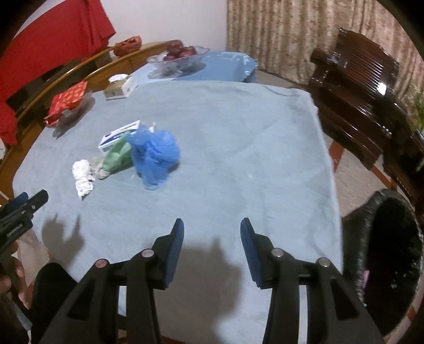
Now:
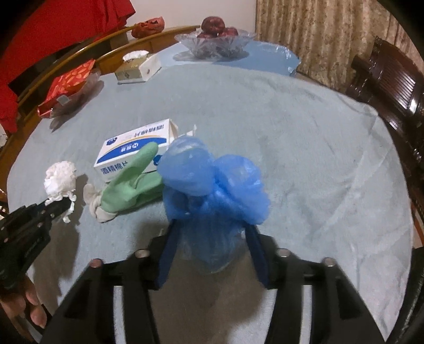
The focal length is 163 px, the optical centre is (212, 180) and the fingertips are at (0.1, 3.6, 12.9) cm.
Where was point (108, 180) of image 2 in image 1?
[106, 153]
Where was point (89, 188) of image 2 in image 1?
[95, 159]
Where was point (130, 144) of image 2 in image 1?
[118, 134]
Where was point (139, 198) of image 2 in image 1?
[122, 160]
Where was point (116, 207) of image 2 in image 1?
[111, 164]
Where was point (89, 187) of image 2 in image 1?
[95, 159]
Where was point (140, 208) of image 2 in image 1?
[124, 169]
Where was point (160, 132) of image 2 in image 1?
[134, 127]
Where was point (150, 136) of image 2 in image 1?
[129, 129]
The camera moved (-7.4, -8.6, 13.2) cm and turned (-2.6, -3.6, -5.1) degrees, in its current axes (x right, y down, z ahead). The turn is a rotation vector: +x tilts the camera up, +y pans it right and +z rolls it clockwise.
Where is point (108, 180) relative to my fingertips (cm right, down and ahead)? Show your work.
Match in image 1: (106, 153)
Lens distortion: too large to triangulate
Depth ≈ 17.9 cm
Right of the camera ≈ -13.3 cm
Down from the camera ≈ 0.0 cm
From the fingertips = (right, down, depth) - fingertips = (-13.3, 0.0, 17.9) - (0.1, 3.6, 12.9) = (-13.4, -3.6, 5.0) cm
If I closed now, would that point be between the fingertips? no
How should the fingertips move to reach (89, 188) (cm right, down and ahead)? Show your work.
Match in image 1: (95, 159)
Lens distortion: too large to triangulate
Depth ≈ 16.5 cm
Right of the camera ≈ -15.6 cm
Down from the camera ≈ 1.1 cm
From the fingertips = (right, down, depth) - fingertips = (-15.6, 1.1, 16.5) - (0.1, 3.6, 12.9) = (-15.7, -2.5, 3.6) cm
If I closed now, would that point be between the fingertips? no
